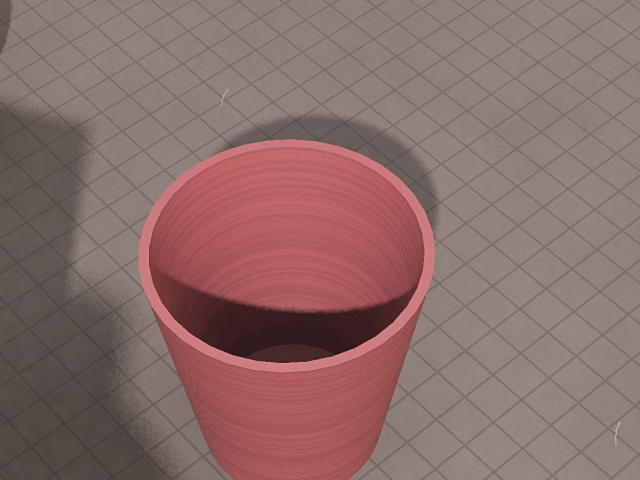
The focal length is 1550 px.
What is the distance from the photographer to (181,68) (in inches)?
24.30

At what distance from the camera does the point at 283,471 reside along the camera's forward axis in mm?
478

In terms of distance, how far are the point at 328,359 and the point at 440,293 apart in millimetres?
133

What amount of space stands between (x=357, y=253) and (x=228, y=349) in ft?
0.196

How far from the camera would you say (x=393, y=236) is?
46.9 cm

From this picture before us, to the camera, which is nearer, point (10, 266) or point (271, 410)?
point (271, 410)

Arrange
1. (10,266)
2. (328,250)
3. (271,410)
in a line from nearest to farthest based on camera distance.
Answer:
(271,410), (328,250), (10,266)

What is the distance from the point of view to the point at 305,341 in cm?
52.6

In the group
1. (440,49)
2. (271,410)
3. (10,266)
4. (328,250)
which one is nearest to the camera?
(271,410)

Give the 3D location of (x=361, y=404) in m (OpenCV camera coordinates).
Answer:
(0.012, 0.048, 0.452)

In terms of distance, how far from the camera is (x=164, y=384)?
52.3 centimetres

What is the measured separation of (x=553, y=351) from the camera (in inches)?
20.89

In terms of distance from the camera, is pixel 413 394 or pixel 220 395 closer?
pixel 220 395

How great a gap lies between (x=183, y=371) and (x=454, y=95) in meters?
0.206

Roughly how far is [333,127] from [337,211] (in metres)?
0.119

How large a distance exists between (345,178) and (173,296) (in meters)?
0.063

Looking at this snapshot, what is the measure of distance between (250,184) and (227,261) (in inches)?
1.17

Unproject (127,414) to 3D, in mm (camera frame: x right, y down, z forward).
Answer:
(-64, 58, 515)

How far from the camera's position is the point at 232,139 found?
0.593m

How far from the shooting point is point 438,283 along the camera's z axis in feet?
1.802

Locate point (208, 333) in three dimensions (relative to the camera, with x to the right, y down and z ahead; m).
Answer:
(-0.036, 0.030, 0.501)

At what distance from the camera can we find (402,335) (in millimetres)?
433

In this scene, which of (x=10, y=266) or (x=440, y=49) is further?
(x=440, y=49)
